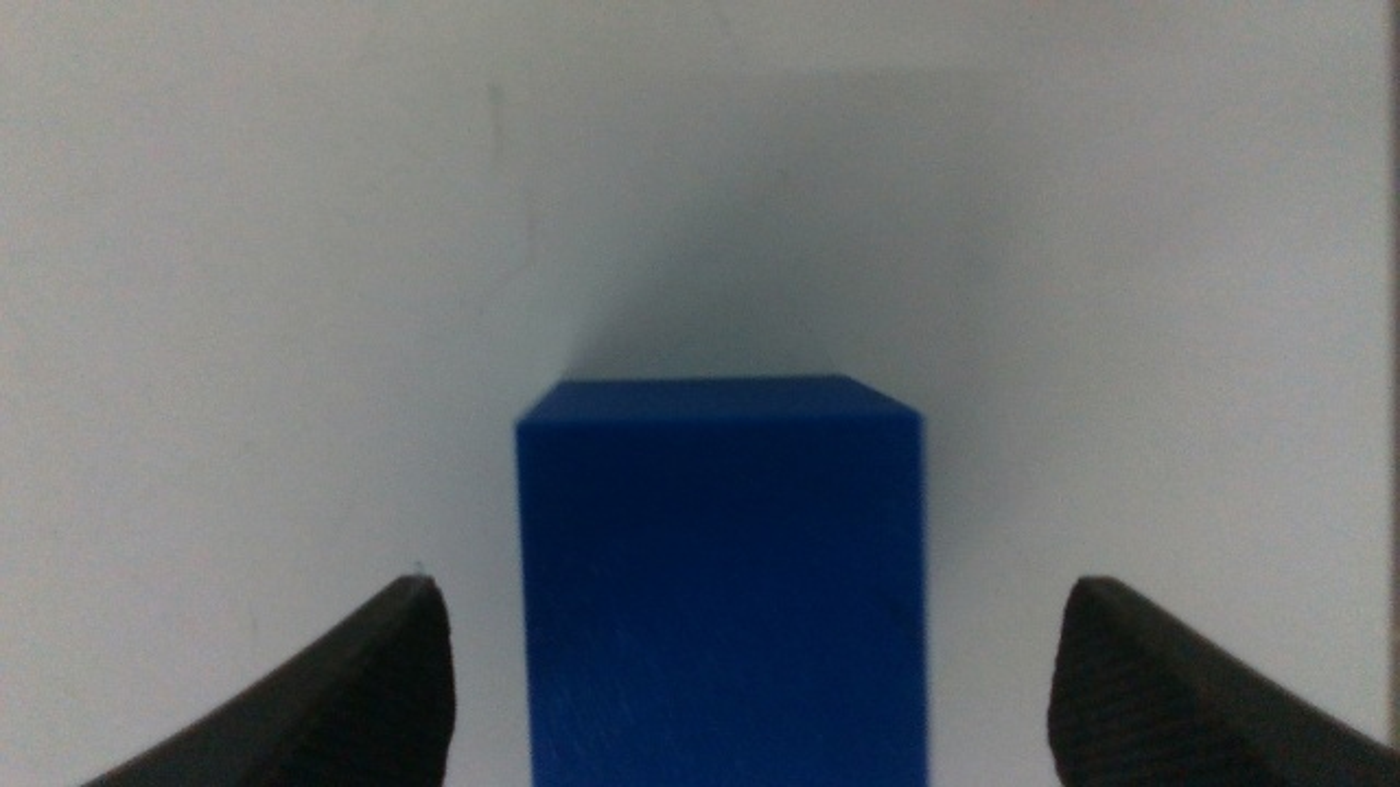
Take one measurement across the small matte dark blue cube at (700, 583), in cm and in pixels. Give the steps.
True span ≈ 4.7 cm
Opposite edges: (523, 586), (923, 580)
Span in the image = √((923 − 523)² + (586 − 580)²) = 400 px
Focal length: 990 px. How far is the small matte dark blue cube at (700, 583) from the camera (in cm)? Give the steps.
Depth = focal length × true span ÷ span in the image = 990 × 4.7 ÷ 400 = 11.6 cm
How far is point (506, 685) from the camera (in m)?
0.172
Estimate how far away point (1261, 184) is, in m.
0.163
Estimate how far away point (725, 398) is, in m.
0.138
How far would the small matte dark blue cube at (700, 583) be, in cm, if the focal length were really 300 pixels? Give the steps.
Depth = focal length × true span ÷ span in the image = 300 × 4.7 ÷ 400 = 3.5 cm
